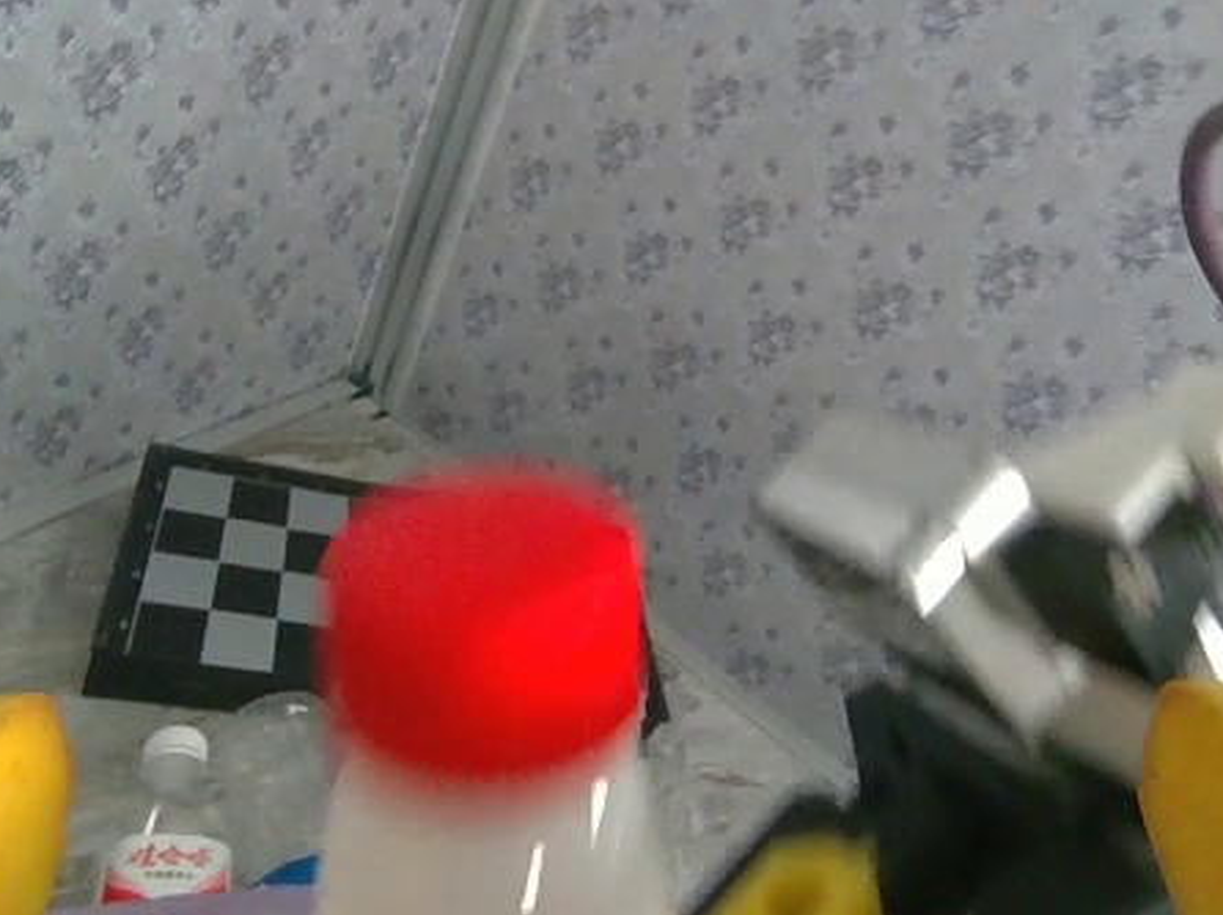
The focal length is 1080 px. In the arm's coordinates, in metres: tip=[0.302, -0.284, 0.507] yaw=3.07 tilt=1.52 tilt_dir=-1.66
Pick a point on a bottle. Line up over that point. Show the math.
Bottle: pixel (496, 872)
Where the gripper would land: (530, 878)
Error right in the image ≈ -0.003 m
Error up in the image ≈ 0.002 m
Image right, in the arm's axes = (cos(yaw), sin(yaw)) = (cos(3.07), sin(3.07)) = (-0.997, 0.072)
Image up, in the arm's axes = (-sin(yaw), cos(yaw)) = (-0.072, -0.997)
Move = error right × image right + error up × image up = -0.003 × (-0.997, 0.072) + 0.002 × (-0.072, -0.997) = (0.003, -0.002) m
Goal = tip + move = (0.302, -0.284) + (0.003, -0.002) = (0.305, -0.286) m
Length of the move = √(0.003² + (-0.002)²) = 0.004 m
Lined up before the move (within 0.02 m)? 0.004 < 0.02, so yes
